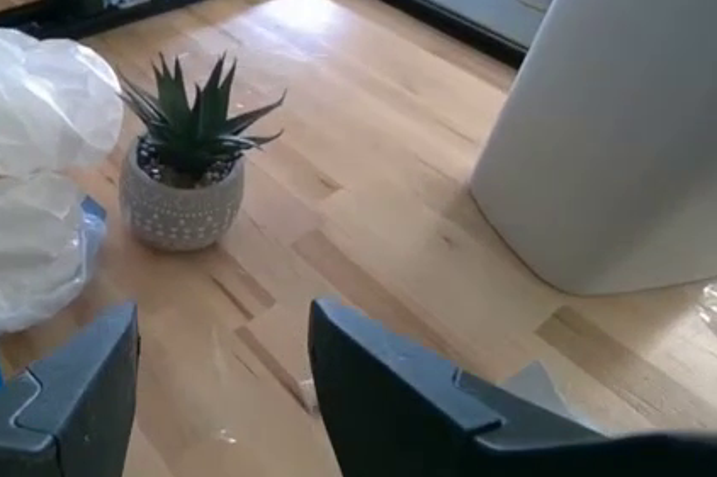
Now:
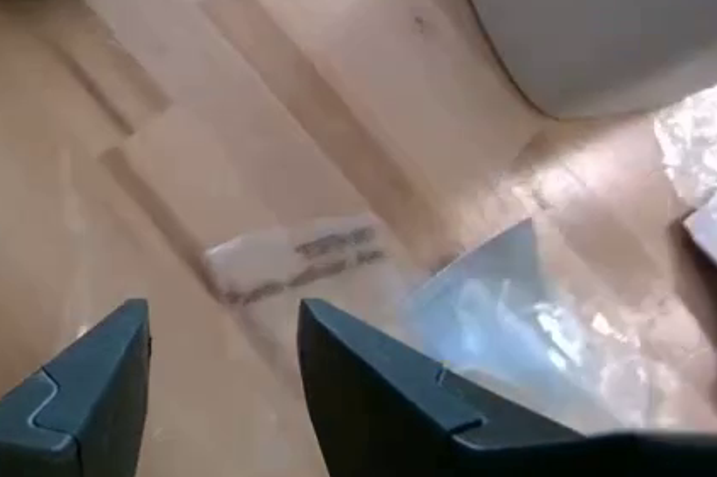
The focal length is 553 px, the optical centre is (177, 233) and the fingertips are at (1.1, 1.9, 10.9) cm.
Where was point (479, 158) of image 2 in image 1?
[506, 324]
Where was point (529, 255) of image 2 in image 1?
[544, 383]
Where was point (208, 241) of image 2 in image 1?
[299, 377]
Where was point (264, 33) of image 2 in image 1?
[333, 258]
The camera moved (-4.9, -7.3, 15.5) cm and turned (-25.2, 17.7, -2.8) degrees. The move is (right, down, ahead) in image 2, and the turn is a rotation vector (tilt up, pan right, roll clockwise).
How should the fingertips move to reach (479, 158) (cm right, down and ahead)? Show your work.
Match in image 1: (506, 324)
Lens distortion: small
Corrected for the turn = (506, 324) rotated by (25.2, -17.7, 2.8) degrees = (309, 89)
Parallax in x = 309 − 479 = -170 px
Pixels from centre = 309 − 177 = 132 px
Depth = (focal length × move right − pixels from centre × move ahead) / parallax = (553 × (-4.9) − 132 × 15.5) / (-170) = (-2709.7 − 2046) / (-170) = -4755.7 / (-170) = 28.0 cm
Right of the camera ≈ 15.5 cm
Down from the camera ≈ -3.8 cm
From the fingertips = (right, down, depth) − fingertips = (15.5, -3.8, 28.0) − (1.1, 1.9, 10.9) = (14.4, -5.7, 17.1) cm
Would the fingertips close on that exact spot? no
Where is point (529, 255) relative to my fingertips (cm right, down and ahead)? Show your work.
Match in image 1: (544, 383)
Lens distortion: small
Corrected for the turn = (544, 383) rotated by (25.2, -17.7, 2.8) degrees = (327, 142)
Parallax in x = 327 − 529 = -202 px
Pixels from centre = 327 − 177 = 150 px
Depth = (focal length × move right − pixels from centre × move ahead) / parallax = (553 × (-4.9) − 150 × 15.5) / (-202) = (-2709.7 − 2325) / (-202) = -5034.7 / (-202) = 24.9 cm
Right of the camera ≈ 16.0 cm
Down from the camera ≈ 1.0 cm
From the fingertips = (right, down, depth) − fingertips = (16.0, 1.0, 24.9) − (1.1, 1.9, 10.9) = (14.9, -0.9, 14.0) cm
Would the fingertips close on that exact spot? no
